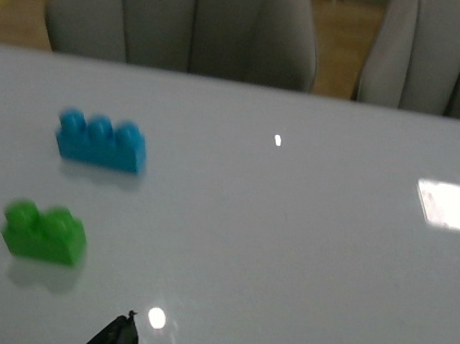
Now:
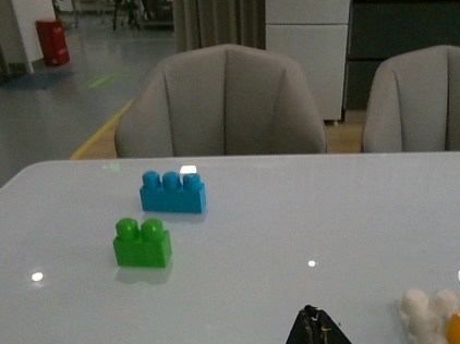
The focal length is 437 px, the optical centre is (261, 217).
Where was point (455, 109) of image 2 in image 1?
out of view
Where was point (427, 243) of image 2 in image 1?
[404, 269]
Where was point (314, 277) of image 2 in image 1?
[262, 307]
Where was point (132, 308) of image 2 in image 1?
[19, 333]
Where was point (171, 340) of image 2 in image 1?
out of view
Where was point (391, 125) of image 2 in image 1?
[398, 65]
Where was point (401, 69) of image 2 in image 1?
out of view
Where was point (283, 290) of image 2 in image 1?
[219, 325]
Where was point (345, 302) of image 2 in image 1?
out of view
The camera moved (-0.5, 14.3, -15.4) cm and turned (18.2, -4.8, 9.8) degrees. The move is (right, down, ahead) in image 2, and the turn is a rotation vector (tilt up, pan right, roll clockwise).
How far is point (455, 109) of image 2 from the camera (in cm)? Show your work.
Match in image 1: out of view, so can't triangulate
Depth by eye ≈ 102.7 cm
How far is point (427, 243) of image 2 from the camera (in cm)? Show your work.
Match in image 1: (404, 269)
Lens distortion: small
With the camera's turn undone = (404, 269) rotated by (-18.2, 4.8, -9.8) degrees = (481, 391)
Shift in y = 391 - 243 = 148 px
Pixels from centre = 391 - 217 = 174 px
Depth = (focal length · move down - pixels from centre · move ahead) / shift = (437 · 14.3 - 174 · (-15.4)) / 148 = (6249.1 - (-2679.6)) / 148 = 8928.7 / 148 = 60.3 cm
